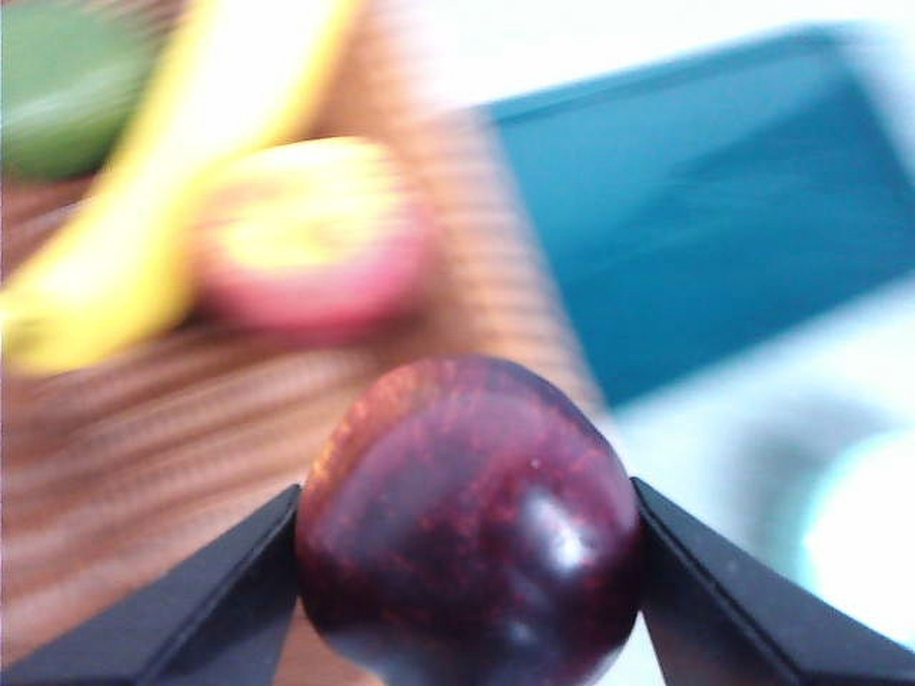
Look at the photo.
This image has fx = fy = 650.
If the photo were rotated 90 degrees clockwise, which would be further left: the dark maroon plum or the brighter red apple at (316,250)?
the dark maroon plum
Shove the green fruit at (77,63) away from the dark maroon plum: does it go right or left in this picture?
left
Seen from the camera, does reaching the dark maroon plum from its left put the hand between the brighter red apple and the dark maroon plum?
yes
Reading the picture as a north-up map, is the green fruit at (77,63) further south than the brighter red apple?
no
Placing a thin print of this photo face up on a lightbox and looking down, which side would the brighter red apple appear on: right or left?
left
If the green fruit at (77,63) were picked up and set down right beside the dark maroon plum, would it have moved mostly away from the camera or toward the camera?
toward the camera
